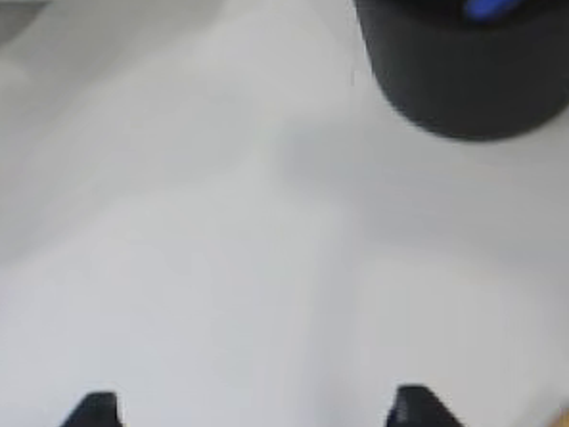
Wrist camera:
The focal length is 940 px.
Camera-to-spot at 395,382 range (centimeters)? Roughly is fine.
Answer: In camera coordinates, the spot at 395,382 has a depth of 32 cm.
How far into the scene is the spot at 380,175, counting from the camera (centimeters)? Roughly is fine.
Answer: The distance from the camera to the spot at 380,175 comes out to 34 cm.
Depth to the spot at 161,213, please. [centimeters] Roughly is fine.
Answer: The spot at 161,213 is at a depth of 35 cm.
